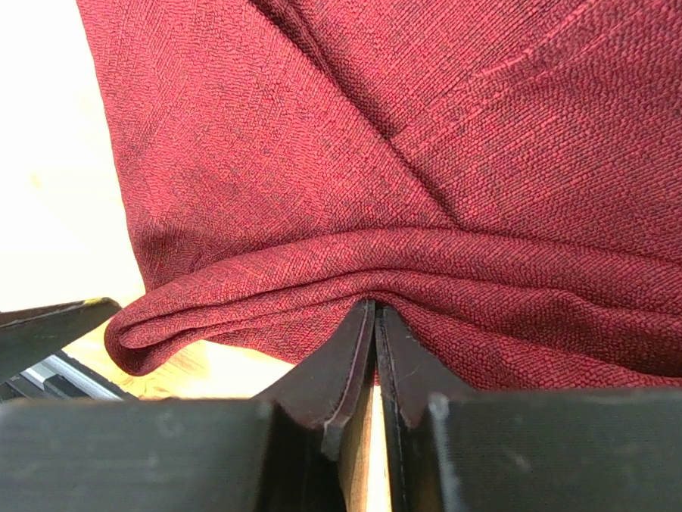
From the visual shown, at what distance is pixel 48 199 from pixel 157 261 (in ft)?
0.358

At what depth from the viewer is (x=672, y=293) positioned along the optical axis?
0.332 feet

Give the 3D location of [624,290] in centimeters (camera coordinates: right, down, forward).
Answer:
(6.5, 0.8, 10.7)

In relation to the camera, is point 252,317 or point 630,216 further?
point 252,317

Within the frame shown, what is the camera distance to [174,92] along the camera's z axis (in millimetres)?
172

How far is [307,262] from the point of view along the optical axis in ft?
0.488

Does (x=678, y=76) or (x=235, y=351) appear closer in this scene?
(x=678, y=76)

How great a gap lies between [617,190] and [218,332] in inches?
5.50

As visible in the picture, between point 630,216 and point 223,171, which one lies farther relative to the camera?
point 223,171

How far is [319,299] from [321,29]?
0.077m

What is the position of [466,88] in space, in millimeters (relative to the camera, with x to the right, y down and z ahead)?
(31, -41, 117)

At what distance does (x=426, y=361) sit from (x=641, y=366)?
0.185 ft

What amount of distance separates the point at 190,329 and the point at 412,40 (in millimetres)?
131

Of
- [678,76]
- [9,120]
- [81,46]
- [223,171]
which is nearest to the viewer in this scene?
[678,76]

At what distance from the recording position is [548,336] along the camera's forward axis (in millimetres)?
119

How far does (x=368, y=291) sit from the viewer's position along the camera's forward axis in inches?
5.67

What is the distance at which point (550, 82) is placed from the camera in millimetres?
105

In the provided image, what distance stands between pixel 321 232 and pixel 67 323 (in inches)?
4.91

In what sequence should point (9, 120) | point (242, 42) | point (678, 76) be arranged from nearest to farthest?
1. point (678, 76)
2. point (242, 42)
3. point (9, 120)

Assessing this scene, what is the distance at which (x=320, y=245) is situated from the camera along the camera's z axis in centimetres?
14.6

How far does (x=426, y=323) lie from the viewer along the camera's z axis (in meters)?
0.132

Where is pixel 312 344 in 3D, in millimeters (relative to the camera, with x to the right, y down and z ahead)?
(-9, 30, 166)

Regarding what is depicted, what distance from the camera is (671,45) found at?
89 mm
